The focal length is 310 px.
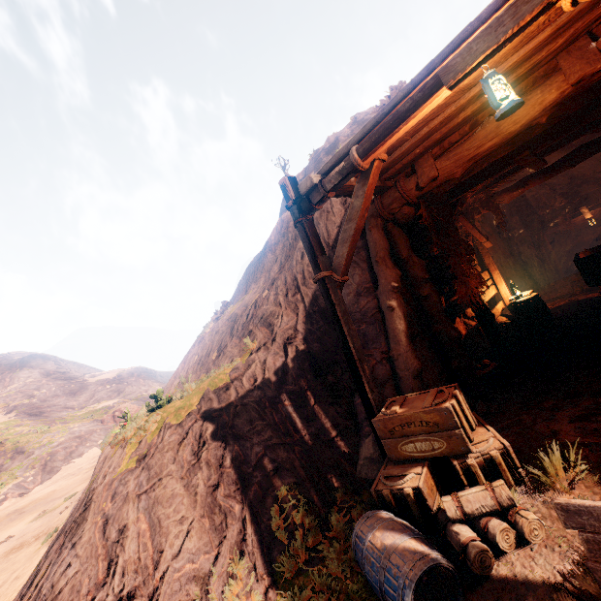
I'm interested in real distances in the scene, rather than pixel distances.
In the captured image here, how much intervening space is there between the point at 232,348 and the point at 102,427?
119 feet

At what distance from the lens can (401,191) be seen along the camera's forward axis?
569 centimetres

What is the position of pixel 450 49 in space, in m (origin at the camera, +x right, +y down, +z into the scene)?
(1.48, -2.48, 3.06)

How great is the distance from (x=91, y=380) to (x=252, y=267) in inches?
2302

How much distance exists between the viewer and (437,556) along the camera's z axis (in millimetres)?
2895

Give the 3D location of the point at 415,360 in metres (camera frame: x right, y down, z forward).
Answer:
(1.88, 0.97, 5.11)

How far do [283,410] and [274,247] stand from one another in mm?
8152

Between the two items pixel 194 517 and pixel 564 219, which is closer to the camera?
pixel 194 517

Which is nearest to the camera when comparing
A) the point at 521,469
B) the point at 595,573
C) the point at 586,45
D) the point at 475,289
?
the point at 595,573

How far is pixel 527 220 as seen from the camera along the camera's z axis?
16156mm

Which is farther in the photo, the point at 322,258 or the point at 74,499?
the point at 74,499

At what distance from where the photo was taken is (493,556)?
3.04 meters

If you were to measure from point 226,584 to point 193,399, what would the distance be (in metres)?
3.13

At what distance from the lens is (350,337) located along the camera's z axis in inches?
183

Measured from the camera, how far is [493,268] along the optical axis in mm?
9457

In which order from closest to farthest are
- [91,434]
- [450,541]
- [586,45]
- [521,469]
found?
[450,541]
[521,469]
[586,45]
[91,434]

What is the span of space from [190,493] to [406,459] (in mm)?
3216

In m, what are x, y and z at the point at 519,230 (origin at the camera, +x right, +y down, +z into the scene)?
(10.79, -3.49, 15.42)

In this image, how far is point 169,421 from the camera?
603 cm

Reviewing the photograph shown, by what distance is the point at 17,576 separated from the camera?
8317mm

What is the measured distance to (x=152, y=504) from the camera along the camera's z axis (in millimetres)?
4598

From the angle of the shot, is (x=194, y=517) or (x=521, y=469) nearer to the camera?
(x=521, y=469)

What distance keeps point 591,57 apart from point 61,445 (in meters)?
41.2
